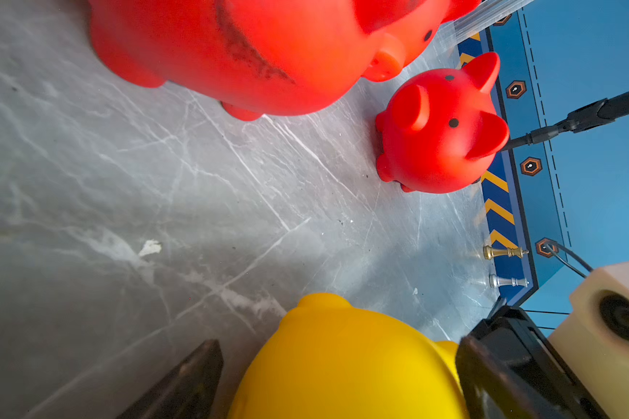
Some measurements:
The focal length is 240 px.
[INFO] distance from fingertips to the yellow plastic piggy bank (cm): 1.7
